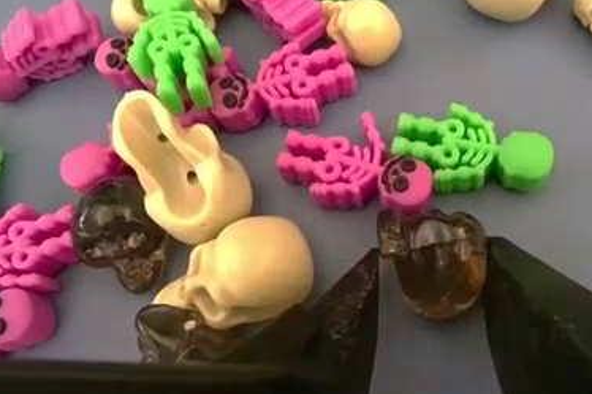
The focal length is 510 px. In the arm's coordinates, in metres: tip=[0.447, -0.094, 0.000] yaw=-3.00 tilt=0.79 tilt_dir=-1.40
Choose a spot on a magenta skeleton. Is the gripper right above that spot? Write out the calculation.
Magenta skeleton: pixel (341, 166)
Going straight down, the gripper lands at: (416, 264)
Gap right in the image ≈ -0.016 m
Gap up in the image ≈ 0.020 m
Image right, in the arm's axes = (cos(yaw), sin(yaw)) = (cos(-3.00), sin(-3.00)) = (-0.990, -0.141)
Image up, in the arm's axes = (-sin(yaw), cos(yaw)) = (0.141, -0.990)
Move = gap right · image right + gap up · image up = -0.016 · (-0.990, -0.141) + 0.020 · (0.141, -0.990) = (0.019, -0.018) m
New position = tip + move = (0.447, -0.094) + (0.019, -0.018) = (0.466, -0.112) m
Length of the move = √(0.019² + (-0.018)²) = 0.026 m
Lined up (within 0.02 m)? 0.026 ≥ 0.02, so no
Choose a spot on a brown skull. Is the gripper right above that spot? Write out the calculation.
Brown skull: pixel (436, 261)
Going straight down, the gripper lands at: (416, 264)
Gap right in the image ≈ 0.003 m
Gap up in the image ≈ -0.003 m
Image right, in the arm's axes = (cos(yaw), sin(yaw)) = (cos(-3.00), sin(-3.00)) = (-0.990, -0.141)
Image up, in the arm's axes = (-sin(yaw), cos(yaw)) = (0.141, -0.990)
Move = gap right · image right + gap up · image up = 0.003 · (-0.990, -0.141) + (-0.003) · (0.141, -0.990) = (-0.003, 0.003) m
New position = tip + move = (0.447, -0.094) + (-0.003, 0.003) = (0.444, -0.091) m
Length of the move = √((-0.003)² + 0.003²) = 0.004 m
Lined up (within 0.02 m)? 0.004 < 0.02, so yes
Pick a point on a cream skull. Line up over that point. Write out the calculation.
Cream skull: pixel (241, 272)
Going straight down, the gripper lands at: (416, 264)
Gap right in the image ≈ -0.034 m
Gap up in the image ≈ -0.005 m
Image right, in the arm's axes = (cos(yaw), sin(yaw)) = (cos(-3.00), sin(-3.00)) = (-0.990, -0.141)
Image up, in the arm's axes = (-sin(yaw), cos(yaw)) = (0.141, -0.990)
Move = gap right · image right + gap up · image up = -0.034 · (-0.990, -0.141) + (-0.005) · (0.141, -0.990) = (0.033, 0.010) m
New position = tip + move = (0.447, -0.094) + (0.033, 0.010) = (0.480, -0.084) m
Length of the move = √(0.033² + 0.010²) = 0.034 m
Lined up before the move (within 0.02 m)? 0.034 ≥ 0.02, so no
